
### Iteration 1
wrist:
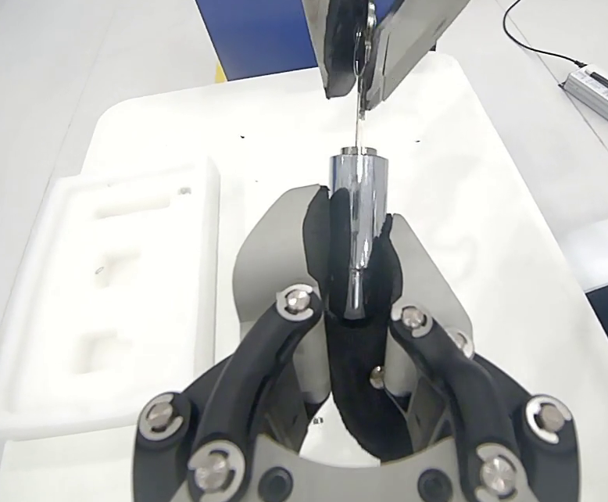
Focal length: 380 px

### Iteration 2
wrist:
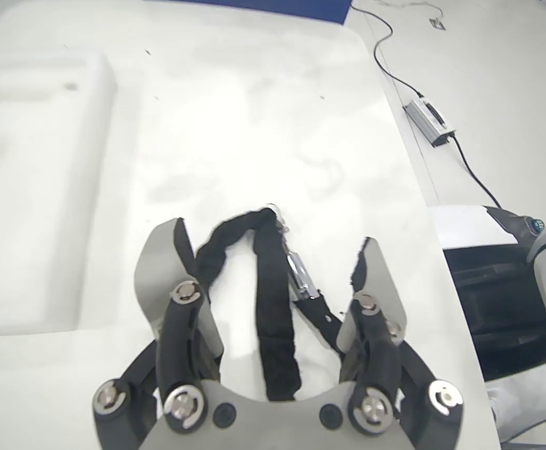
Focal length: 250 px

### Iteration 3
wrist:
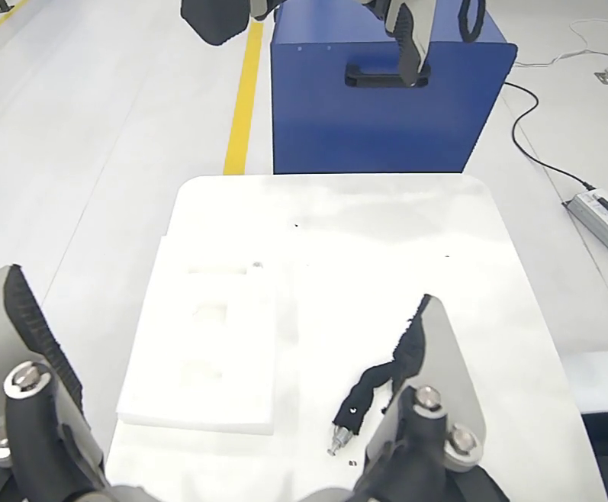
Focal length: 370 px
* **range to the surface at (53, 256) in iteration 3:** 1.332m
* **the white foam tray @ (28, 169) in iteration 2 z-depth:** 0.222m
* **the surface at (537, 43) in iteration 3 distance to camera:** 2.502m
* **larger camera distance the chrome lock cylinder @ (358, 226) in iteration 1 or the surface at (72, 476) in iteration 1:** the surface at (72, 476) in iteration 1
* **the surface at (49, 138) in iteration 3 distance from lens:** 1.825m
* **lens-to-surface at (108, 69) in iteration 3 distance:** 2.287m
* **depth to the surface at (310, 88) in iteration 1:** 0.590m
